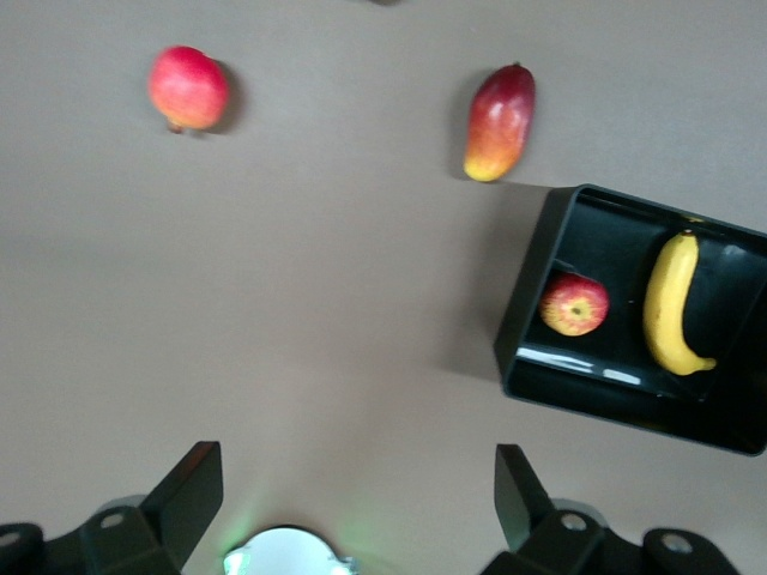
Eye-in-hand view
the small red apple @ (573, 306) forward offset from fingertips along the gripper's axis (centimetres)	36.1
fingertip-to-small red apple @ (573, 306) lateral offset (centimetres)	right by 21.9
